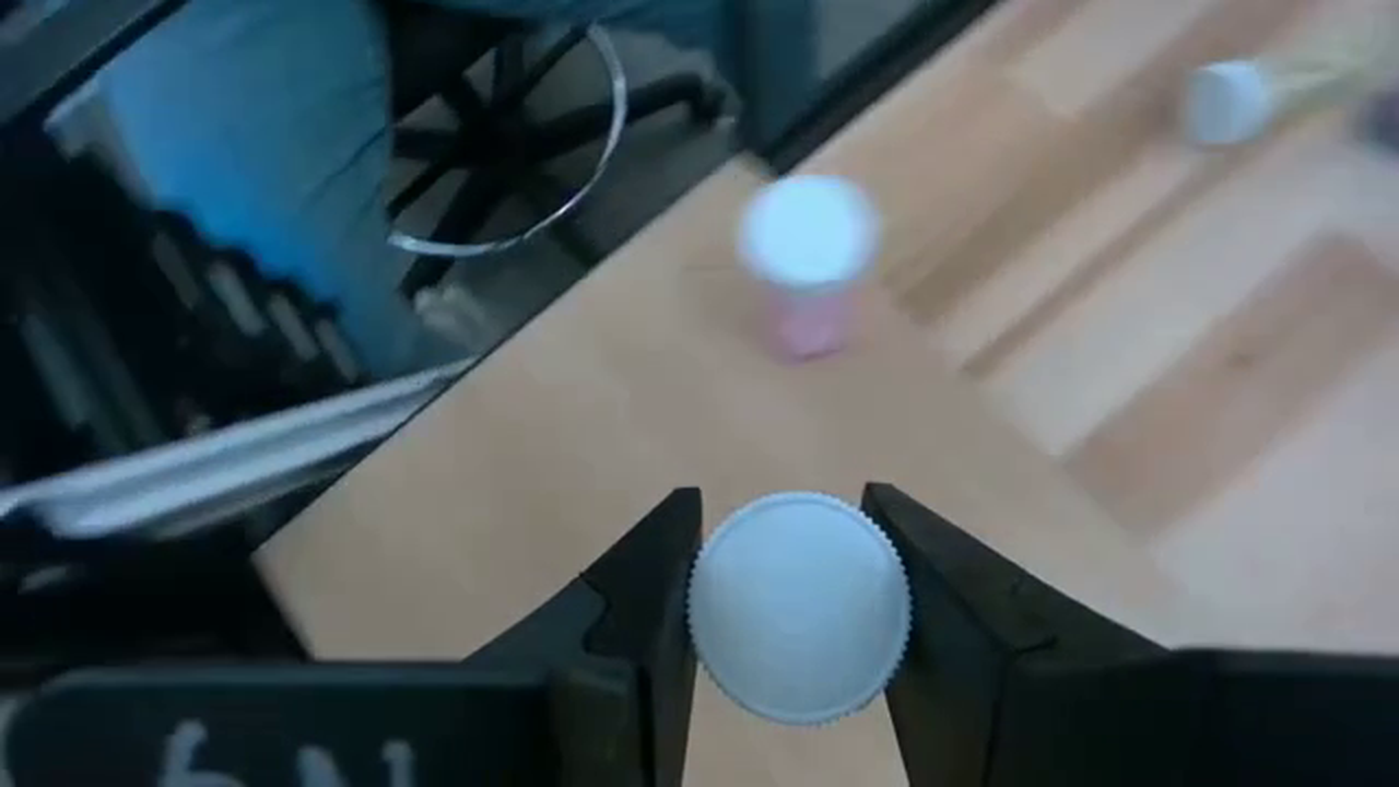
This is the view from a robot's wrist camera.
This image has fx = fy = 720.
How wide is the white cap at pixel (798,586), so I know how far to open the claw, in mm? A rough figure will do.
approx. 26 millimeters
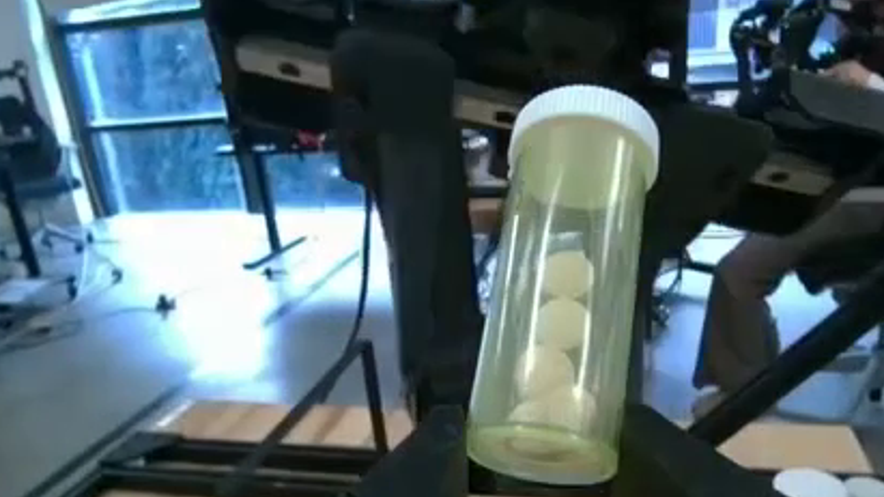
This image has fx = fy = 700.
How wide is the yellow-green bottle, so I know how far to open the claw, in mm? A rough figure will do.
approx. 22 millimeters
